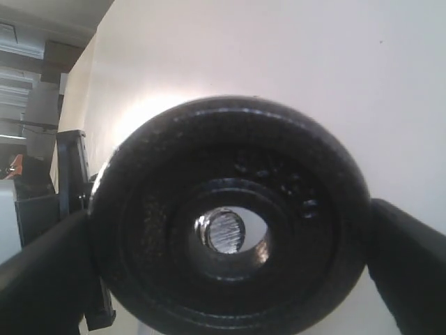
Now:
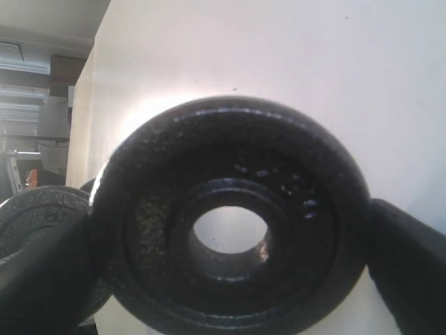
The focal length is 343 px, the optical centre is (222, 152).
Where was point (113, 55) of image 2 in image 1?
[116, 48]
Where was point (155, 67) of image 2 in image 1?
[161, 65]
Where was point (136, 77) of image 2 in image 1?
[140, 73]
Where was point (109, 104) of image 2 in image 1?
[108, 96]
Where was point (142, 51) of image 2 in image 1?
[149, 48]
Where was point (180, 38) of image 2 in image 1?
[191, 40]
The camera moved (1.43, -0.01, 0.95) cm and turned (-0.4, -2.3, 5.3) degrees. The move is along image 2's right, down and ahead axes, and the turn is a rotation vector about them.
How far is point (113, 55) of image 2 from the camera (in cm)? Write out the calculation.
Same point in image 1: (116, 48)
Lens distortion: small
Corrected for the turn = (116, 48) rotated by (0.4, 2.3, -5.3) degrees = (122, 56)
Disparity in x = 122 - 113 = 9 px, too small to triangulate
Estimated depth ~ 71.8 cm
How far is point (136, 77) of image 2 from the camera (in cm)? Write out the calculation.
Same point in image 1: (140, 73)
Lens distortion: small
Corrected for the turn = (140, 73) rotated by (0.4, 2.3, -5.3) degrees = (147, 78)
Disparity in x = 147 - 136 = 11 px
Pixels from centre = 147 - 222 = -75 px
Depth = (focal length * move right - pixels from centre * move ahead) / disparity = (343 * 1.43 - (-75) * 0.95) / 11 = (490.49 - (-71.25)) / 11 = 561.74 / 11 = 51.1 cm
